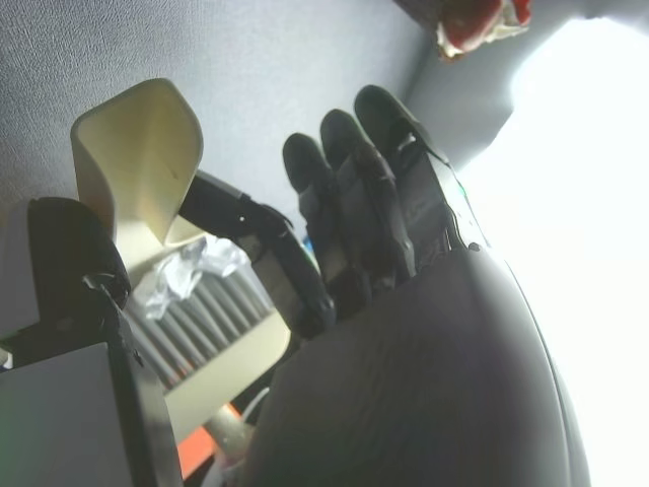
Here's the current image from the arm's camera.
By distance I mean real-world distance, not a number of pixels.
The direct distance between point (581, 233) and point (60, 74) works out to 0.39 m.
The direct distance between point (495, 176) and point (594, 81) works out to 0.12 m.
The direct distance between point (310, 41) and point (631, 293) works out to 0.37 m.
